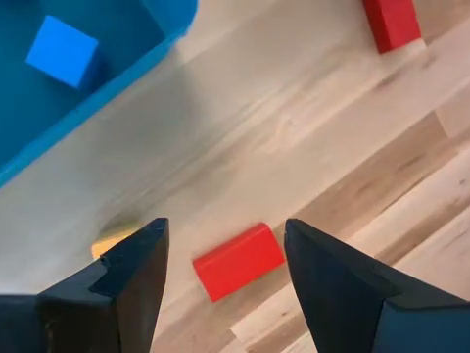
Q1. Would a 1.8 centimeters slot accommodate the red block @ (248, 256) widthwise? Yes or no?
A1. no

Q2. Work out how far the red block @ (248, 256) is from the camera's viewpoint. Report lengths in centimetres. Round it. Digits only.
A2. 22

Q3. Work out how long the red block @ (248, 256) is. Report lengths in centimetres. Round it. Digits only.
A3. 6

Q4. So how far is the red block @ (248, 256) from the blue cube @ (63, 52) (centimetres)? Round it. Digits only.
A4. 17

